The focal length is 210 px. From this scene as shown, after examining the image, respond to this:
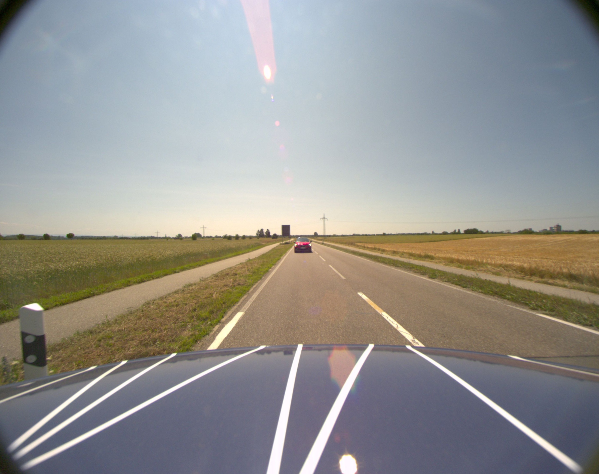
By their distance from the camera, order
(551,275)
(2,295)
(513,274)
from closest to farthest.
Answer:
1. (2,295)
2. (551,275)
3. (513,274)

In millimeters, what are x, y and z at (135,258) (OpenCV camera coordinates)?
(-9825, 1146, 12486)

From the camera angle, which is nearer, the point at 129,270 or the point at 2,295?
the point at 2,295

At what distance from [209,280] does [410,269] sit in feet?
31.0

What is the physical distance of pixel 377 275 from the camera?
8.86 meters

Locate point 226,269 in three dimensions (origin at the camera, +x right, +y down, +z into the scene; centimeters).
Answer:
(-474, 193, 1343)

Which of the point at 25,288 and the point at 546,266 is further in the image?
the point at 546,266

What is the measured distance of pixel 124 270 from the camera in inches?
428

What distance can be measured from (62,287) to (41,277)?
71 cm

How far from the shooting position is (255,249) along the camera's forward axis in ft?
114

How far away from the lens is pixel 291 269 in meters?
11.2

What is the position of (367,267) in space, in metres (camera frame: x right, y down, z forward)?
(3.60, 1.50, 11.35)

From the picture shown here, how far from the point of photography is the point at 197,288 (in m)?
7.62

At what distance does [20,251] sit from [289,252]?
23.6 m

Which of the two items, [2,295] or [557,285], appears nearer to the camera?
[2,295]

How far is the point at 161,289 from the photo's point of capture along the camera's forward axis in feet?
28.0

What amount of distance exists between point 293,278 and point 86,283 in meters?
8.67

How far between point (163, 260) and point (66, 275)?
596cm

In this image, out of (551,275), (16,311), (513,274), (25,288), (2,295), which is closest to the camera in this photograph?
(16,311)

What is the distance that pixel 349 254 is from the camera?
18873 millimetres

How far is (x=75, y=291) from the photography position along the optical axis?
849 cm

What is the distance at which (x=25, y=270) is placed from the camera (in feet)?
28.6

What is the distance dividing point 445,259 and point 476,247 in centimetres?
2017
